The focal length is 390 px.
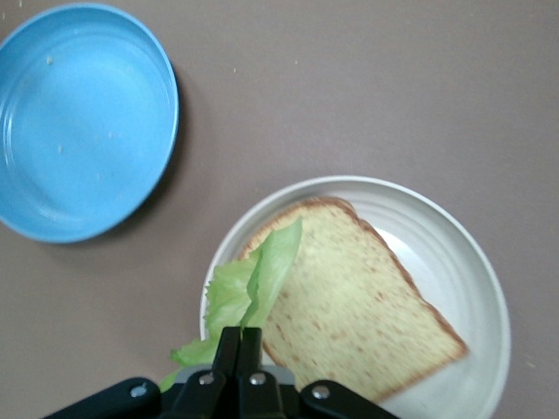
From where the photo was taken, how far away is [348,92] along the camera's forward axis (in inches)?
12.01

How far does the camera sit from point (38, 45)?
13.54 inches

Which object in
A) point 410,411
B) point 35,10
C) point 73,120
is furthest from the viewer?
point 35,10

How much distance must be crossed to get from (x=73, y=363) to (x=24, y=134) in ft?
0.699

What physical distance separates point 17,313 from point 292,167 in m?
0.280

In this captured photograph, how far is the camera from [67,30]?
344mm

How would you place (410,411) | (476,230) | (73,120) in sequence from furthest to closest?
1. (73,120)
2. (476,230)
3. (410,411)

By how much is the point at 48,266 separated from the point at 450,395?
0.339 m

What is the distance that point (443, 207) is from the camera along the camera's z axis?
283 millimetres

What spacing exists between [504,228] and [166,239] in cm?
25.8

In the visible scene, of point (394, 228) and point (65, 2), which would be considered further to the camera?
point (65, 2)

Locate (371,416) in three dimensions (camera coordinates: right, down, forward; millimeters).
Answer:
(24, 54, 99)

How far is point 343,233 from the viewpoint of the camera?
0.273 metres

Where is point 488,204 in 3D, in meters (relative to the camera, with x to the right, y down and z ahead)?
(0.149, -0.004, 0.277)

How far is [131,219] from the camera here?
1.074 ft

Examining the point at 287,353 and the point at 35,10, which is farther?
the point at 35,10

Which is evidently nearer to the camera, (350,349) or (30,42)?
(350,349)

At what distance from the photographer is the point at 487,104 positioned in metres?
0.285

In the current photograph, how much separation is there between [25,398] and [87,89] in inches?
11.02

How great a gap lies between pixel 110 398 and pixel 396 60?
0.293m

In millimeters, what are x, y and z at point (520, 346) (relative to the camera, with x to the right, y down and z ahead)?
(164, 93, 264)

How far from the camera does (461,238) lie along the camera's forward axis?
26.8 centimetres

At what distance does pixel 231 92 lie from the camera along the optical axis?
323 millimetres
